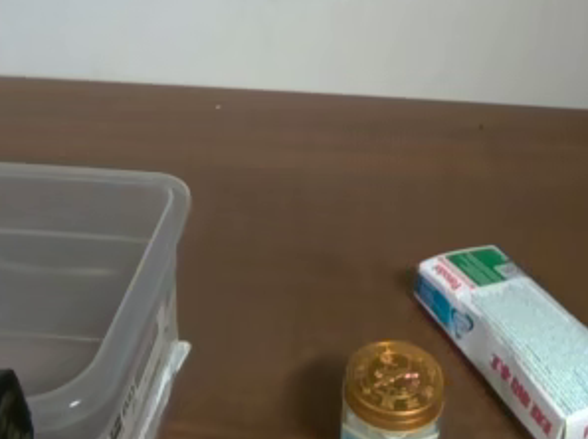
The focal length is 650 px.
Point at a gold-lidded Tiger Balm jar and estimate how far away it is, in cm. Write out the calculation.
Position in the image: (392, 386)
Endpoints: (343, 412), (437, 422)
Apparent size = √((437 − 343)² + (422 − 412)²) = 95 px
True size ≈ 3.7 cm
Distance from the camera = focal length × true size / apparent size = 650 × 3.7 / 95 = 25.3 cm
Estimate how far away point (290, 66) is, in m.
0.615
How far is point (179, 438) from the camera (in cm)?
28.4
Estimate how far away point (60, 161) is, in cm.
49.0
